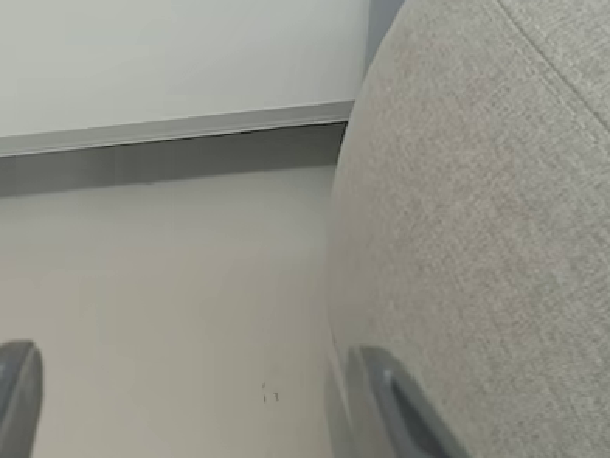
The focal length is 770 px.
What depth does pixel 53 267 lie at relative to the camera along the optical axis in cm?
63.6

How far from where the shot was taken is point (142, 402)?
1.771 feet

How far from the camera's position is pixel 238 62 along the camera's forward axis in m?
0.650

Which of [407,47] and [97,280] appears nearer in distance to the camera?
[407,47]

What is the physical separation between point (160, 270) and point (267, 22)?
0.721 feet

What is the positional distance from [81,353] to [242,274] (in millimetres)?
152

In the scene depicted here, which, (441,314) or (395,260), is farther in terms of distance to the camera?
(395,260)

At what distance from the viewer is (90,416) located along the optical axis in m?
0.528

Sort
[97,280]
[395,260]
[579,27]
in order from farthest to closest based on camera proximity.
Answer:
[97,280] → [395,260] → [579,27]

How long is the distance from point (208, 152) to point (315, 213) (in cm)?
13.6

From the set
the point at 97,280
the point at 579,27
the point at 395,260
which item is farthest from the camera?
the point at 97,280

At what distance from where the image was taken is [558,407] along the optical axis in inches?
8.62

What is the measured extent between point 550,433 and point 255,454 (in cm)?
32.7

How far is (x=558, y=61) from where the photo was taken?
27.1cm

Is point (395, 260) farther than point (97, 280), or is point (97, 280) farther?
point (97, 280)

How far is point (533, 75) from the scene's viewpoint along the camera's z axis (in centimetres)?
27.4

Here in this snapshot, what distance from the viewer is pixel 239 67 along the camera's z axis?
65.5 cm

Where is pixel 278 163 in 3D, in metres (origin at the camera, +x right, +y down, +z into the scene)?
(-0.026, -0.061, 0.749)

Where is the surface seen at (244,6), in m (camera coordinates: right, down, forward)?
(-0.049, -0.174, 0.621)

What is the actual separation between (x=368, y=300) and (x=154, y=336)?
0.281 meters

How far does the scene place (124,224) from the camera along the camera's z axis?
2.226 ft

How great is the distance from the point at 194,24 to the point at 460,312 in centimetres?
42.5

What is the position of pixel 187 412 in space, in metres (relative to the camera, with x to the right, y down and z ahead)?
(-0.084, 0.133, 0.536)
